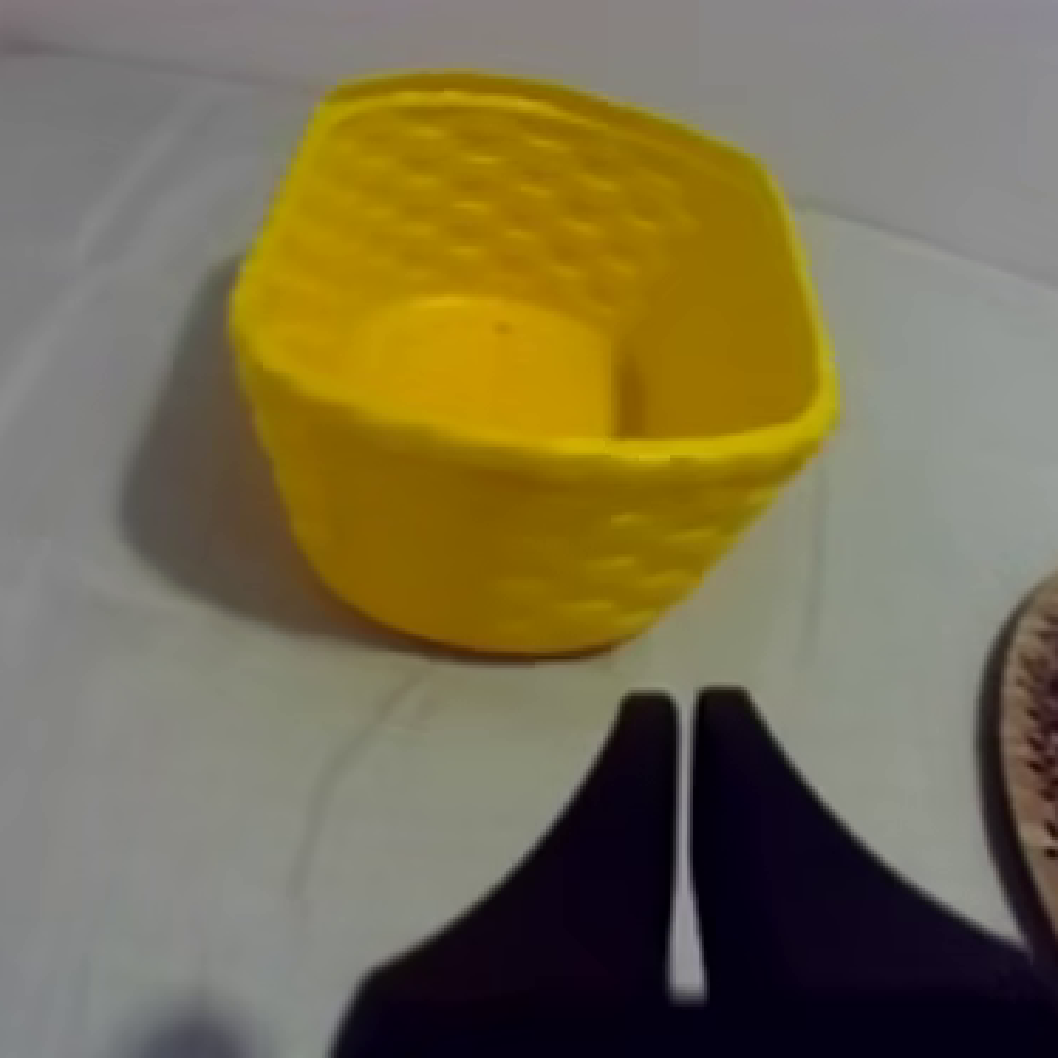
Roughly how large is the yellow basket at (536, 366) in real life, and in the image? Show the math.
Real size ≈ 18.4 cm
Edge pixels: (242, 278), (802, 465)
Size in pixels = sqrt((802 - 242)^2 + (465 - 278)^2) = 590 px
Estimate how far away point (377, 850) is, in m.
0.32
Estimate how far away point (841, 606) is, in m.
0.45
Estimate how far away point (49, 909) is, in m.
0.27
